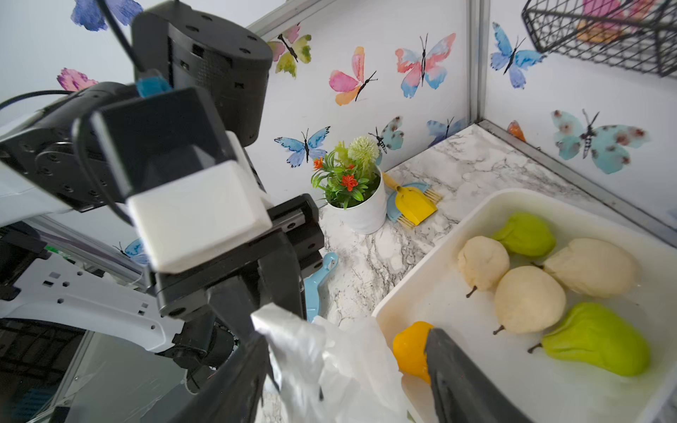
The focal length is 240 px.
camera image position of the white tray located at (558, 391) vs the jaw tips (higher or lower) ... lower
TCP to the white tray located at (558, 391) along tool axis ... 0.108 m
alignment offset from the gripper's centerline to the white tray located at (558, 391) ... right: 0.268 m; down: 0.230 m
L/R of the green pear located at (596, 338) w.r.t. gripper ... right
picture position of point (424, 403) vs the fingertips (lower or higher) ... lower
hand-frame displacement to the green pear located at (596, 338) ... right: 0.288 m; down: 0.153 m; forward: 0.118 m
